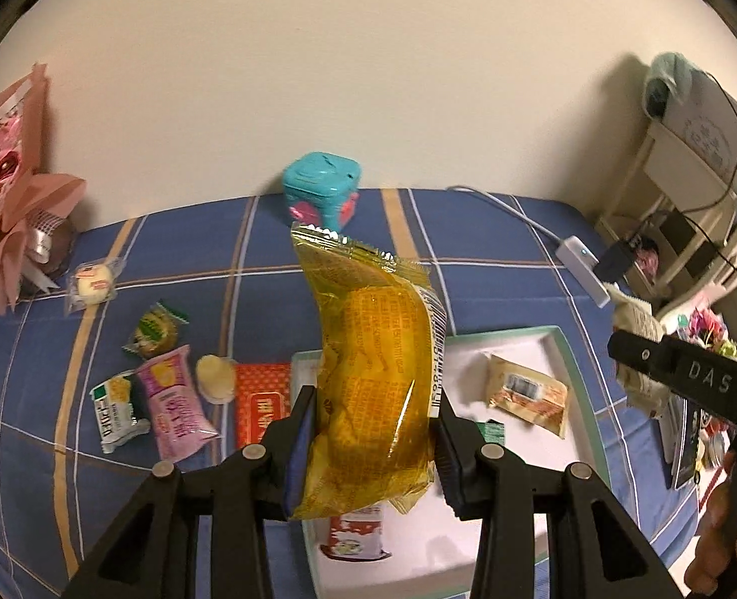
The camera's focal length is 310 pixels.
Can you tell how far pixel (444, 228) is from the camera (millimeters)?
approx. 417 millimeters
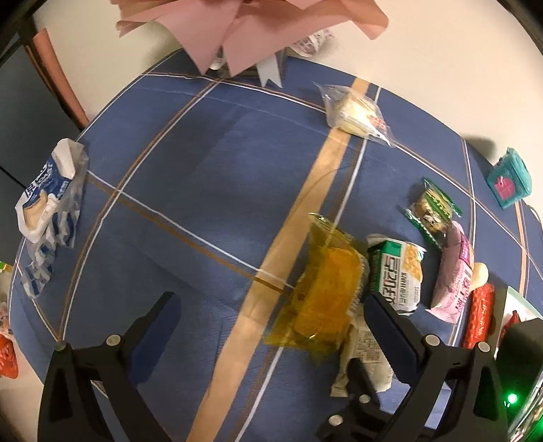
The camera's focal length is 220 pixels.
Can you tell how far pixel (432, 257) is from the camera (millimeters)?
approx. 190 millimeters
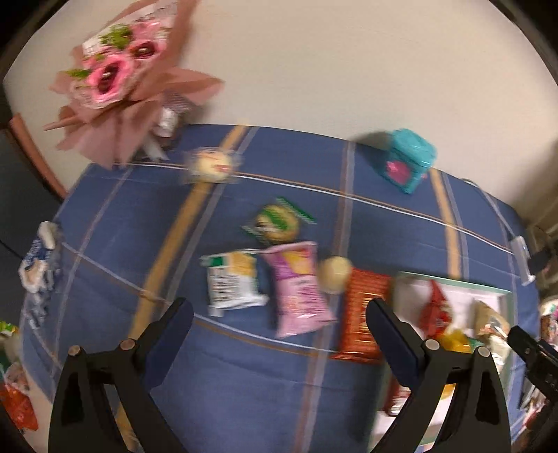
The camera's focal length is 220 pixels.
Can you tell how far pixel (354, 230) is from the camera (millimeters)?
approx. 289 millimeters
